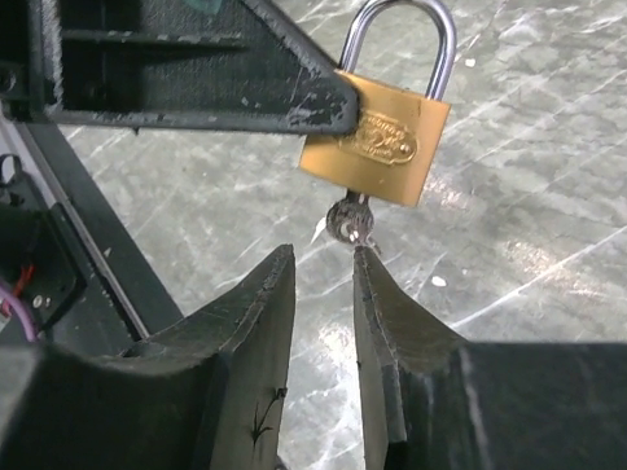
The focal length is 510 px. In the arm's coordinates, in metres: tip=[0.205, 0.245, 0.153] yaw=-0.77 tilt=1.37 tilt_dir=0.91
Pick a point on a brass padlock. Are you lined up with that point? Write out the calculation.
Brass padlock: pixel (377, 137)
Where the gripper would land if it went straight down: (470, 341)
Gap right in the image ≈ 0.026 m, ignoring height (the point only appears left of the landing spot because of the viewpoint)
Gap up in the image ≈ 0.025 m
Image right, in the arm's axes = (cos(yaw), sin(yaw)) = (cos(-0.77), sin(-0.77)) = (0.718, -0.696)
Image up, in the arm's axes = (-sin(yaw), cos(yaw)) = (0.696, 0.718)
Move = gap right × image right + gap up × image up = 0.026 × (0.718, -0.696) + 0.025 × (0.696, 0.718) = (0.036, 0.000) m
Goal = tip + move = (0.205, 0.245) + (0.036, 0.000) = (0.241, 0.245) m
Distance to move = √(0.036² + 0.000²) = 0.036 m
Lined up (within 0.02 m)? 0.036 ≥ 0.02, so no
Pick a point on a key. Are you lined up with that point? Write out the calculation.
Key: pixel (347, 224)
Where the gripper would land if it went straight down: (470, 341)
Gap right in the image ≈ 0.010 m, ignoring height (the point only appears left of the landing spot because of the viewpoint)
Gap up in the image ≈ 0.007 m
Image right, in the arm's axes = (cos(yaw), sin(yaw)) = (cos(-0.77), sin(-0.77)) = (0.718, -0.696)
Image up, in the arm's axes = (-sin(yaw), cos(yaw)) = (0.696, 0.718)
Move = gap right × image right + gap up × image up = 0.010 × (0.718, -0.696) + 0.007 × (0.696, 0.718) = (0.012, -0.002) m
Goal = tip + move = (0.205, 0.245) + (0.012, -0.002) = (0.217, 0.243) m
Distance to move = √(0.012² + (-0.002)²) = 0.012 m
Lined up (within 0.02 m)? 0.012 < 0.02, so yes
